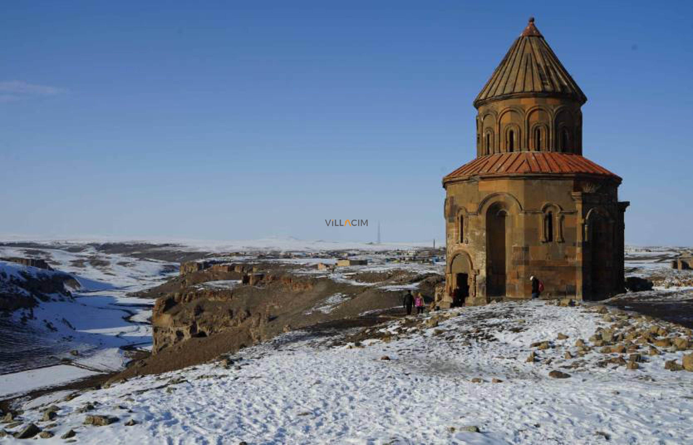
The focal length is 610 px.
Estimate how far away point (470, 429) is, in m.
9.63
